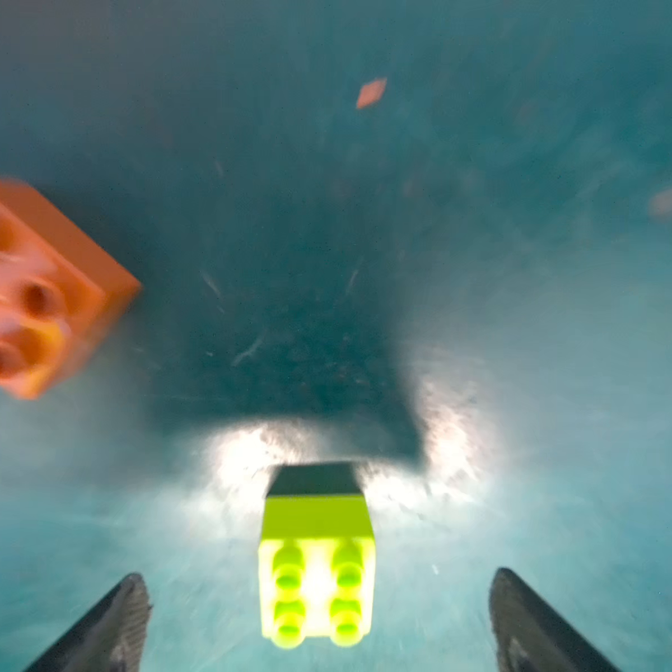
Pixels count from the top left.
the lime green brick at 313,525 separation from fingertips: 1 cm.
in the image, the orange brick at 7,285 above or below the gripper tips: Above.
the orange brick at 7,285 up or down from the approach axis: Up.
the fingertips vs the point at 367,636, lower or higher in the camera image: Higher.
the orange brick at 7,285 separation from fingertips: 9 cm.
